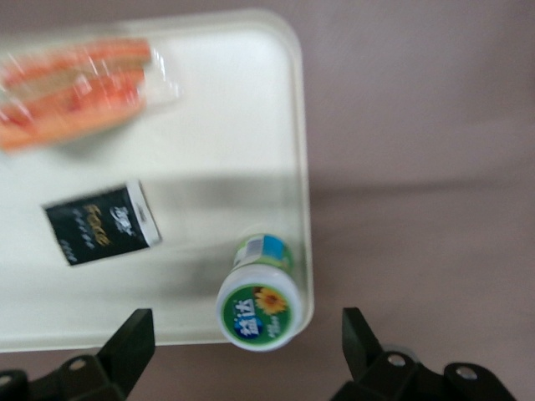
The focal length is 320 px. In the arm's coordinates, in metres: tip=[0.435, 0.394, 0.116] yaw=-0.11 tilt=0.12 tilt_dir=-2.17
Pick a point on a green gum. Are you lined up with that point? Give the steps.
Green gum: at (257, 312)
Spot straight below the gripper: (260, 265)
Offset right in the image ~ -0.002 m
Offset up in the image ~ -0.026 m
Image right, in the arm's axes = (cos(yaw), sin(yaw)) = (cos(-0.11), sin(-0.11)) = (0.994, -0.110)
Image up, in the arm's axes = (-sin(yaw), cos(yaw)) = (0.110, 0.994)
Move = offset right * image right + offset up * image up = -0.002 * (0.994, -0.110) + (-0.026) * (0.110, 0.994) = (-0.005, -0.026) m
Target = tip + move = (0.435, 0.394) + (-0.005, -0.026) = (0.430, 0.368) m
Distance to move = sqrt((-0.005)**2 + (-0.026)**2) = 0.026 m
Lined up (within 0.02 m)? 0.026 >= 0.02, so no
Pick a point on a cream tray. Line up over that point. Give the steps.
Cream tray: at (209, 109)
Spot straight below the gripper: (260, 265)
Offset right in the image ~ -0.043 m
Offset up in the image ~ 0.100 m
Image right, in the arm's axes = (cos(yaw), sin(yaw)) = (cos(-0.11), sin(-0.11)) = (0.994, -0.110)
Image up, in the arm's axes = (-sin(yaw), cos(yaw)) = (0.110, 0.994)
Move = offset right * image right + offset up * image up = -0.043 * (0.994, -0.110) + 0.100 * (0.110, 0.994) = (-0.032, 0.104) m
Target = tip + move = (0.435, 0.394) + (-0.032, 0.104) = (0.403, 0.498) m
Distance to move = sqrt((-0.032)**2 + 0.104**2) = 0.109 m
Lined up to begin with (within 0.02 m)? 0.109 >= 0.02, so no
